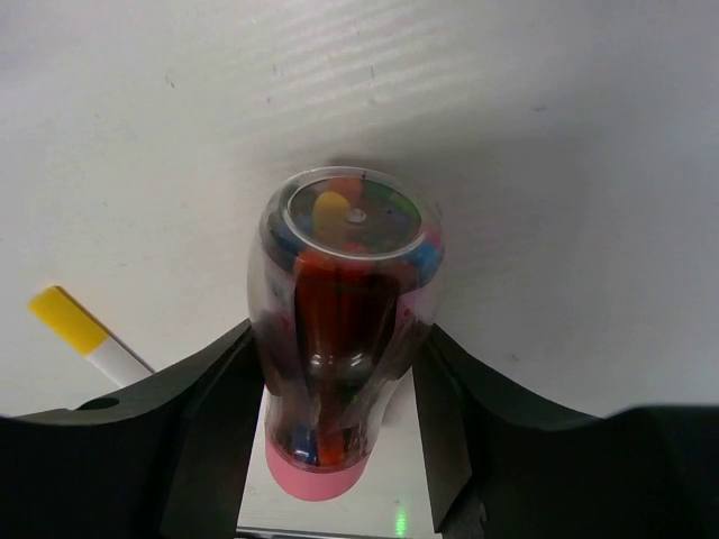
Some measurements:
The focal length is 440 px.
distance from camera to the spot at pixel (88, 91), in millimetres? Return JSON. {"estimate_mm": 122}
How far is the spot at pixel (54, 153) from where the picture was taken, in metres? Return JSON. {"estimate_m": 0.137}
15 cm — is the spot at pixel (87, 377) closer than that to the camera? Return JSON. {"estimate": false}
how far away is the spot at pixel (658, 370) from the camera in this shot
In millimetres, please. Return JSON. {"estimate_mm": 151}
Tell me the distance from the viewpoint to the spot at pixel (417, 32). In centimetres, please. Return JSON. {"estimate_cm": 9.9}
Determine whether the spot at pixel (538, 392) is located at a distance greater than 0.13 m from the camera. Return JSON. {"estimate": true}
